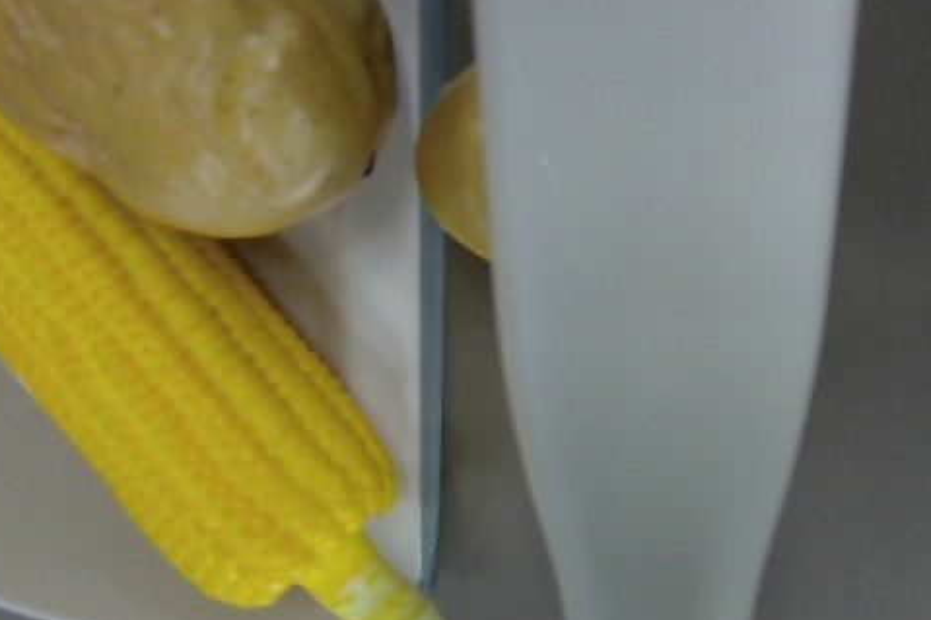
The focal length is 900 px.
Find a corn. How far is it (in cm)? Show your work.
Location: (224, 436)
Edges: (76, 445), (258, 290)
Size in the image = √((258 − 76)² + (445 − 290)²) = 239 px
Physical size ≈ 4.8 cm
Distance from the camera = focal length × physical size ÷ size in the image = 900 × 4.8 ÷ 239 = 18.1 cm
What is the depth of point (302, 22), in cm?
14.1
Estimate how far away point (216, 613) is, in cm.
21.8
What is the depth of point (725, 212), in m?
0.100
